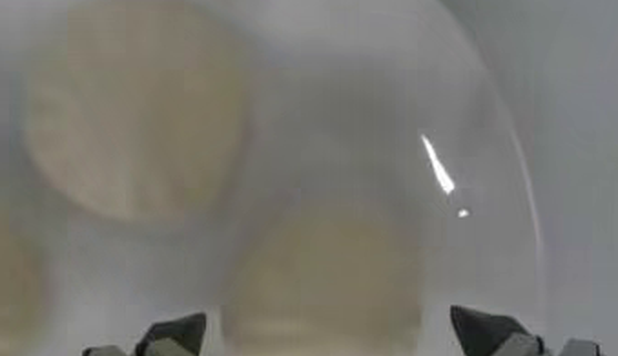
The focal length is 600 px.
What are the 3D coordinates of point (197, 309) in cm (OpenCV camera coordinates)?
(-4.4, 5.2, 23.6)

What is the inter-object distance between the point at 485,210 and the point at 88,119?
16.4cm

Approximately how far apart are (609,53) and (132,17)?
217mm

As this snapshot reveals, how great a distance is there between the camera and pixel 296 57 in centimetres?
23.8

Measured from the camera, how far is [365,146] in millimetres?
247

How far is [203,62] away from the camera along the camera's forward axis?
0.756ft

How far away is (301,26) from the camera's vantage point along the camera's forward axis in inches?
9.27

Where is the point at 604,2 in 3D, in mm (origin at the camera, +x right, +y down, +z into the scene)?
(139, -82, 283)

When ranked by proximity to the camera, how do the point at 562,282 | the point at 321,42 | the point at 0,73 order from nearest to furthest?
the point at 0,73 < the point at 321,42 < the point at 562,282

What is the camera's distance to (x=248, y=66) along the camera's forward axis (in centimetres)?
23.5

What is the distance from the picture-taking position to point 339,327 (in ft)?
0.819

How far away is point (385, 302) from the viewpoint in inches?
9.98

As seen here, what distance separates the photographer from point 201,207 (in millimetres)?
234

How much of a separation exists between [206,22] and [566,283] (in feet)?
0.653

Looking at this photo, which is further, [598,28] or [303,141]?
[598,28]

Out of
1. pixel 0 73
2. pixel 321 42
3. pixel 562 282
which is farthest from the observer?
pixel 562 282

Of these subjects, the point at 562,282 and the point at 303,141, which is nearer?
the point at 303,141

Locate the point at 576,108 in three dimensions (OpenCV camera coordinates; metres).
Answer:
(0.125, -0.032, 0.280)

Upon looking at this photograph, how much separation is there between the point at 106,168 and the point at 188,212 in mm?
35

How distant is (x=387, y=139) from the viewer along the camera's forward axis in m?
0.248

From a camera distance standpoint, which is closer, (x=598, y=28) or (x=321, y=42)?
(x=321, y=42)

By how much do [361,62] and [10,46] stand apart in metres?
0.130

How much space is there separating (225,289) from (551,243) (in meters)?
0.152
